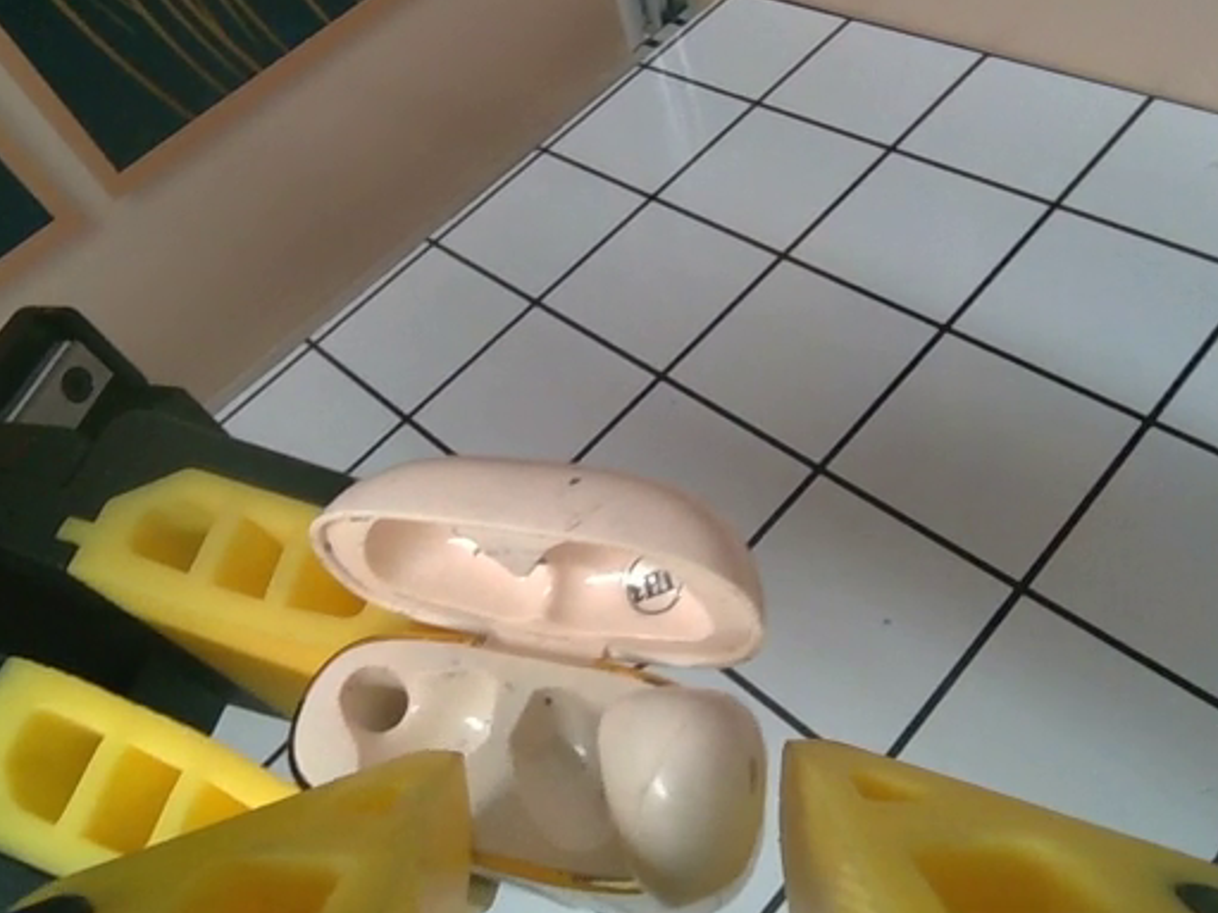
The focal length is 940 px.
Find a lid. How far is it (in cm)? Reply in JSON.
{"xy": [461, 556], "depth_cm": 11.2}
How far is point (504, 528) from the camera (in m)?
0.10
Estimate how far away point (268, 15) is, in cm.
54.6
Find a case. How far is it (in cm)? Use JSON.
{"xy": [578, 575], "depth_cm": 10.9}
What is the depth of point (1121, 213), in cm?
47.2
